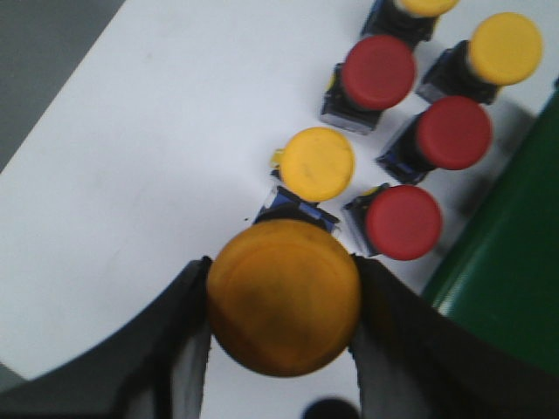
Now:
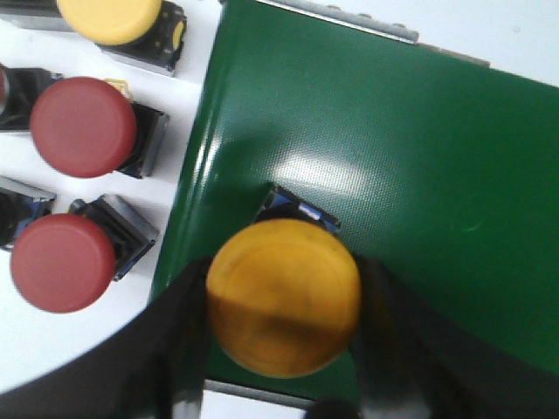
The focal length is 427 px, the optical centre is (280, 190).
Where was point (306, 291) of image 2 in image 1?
moved
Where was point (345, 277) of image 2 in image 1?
moved
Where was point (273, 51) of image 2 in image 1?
out of view
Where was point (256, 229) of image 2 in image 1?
moved
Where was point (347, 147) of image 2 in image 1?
out of view
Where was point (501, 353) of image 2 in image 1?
on the gripper
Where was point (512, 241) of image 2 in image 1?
out of view
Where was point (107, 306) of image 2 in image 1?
hidden
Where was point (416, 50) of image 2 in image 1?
out of view
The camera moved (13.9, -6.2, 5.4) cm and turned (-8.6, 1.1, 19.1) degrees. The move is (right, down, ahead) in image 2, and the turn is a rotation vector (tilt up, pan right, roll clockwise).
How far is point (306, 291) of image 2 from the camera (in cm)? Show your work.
In image 1: it moved, so can't triangulate
Estimated depth ~ 10.6 cm
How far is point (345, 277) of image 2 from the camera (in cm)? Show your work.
In image 1: it moved, so can't triangulate
Estimated depth ~ 10.7 cm
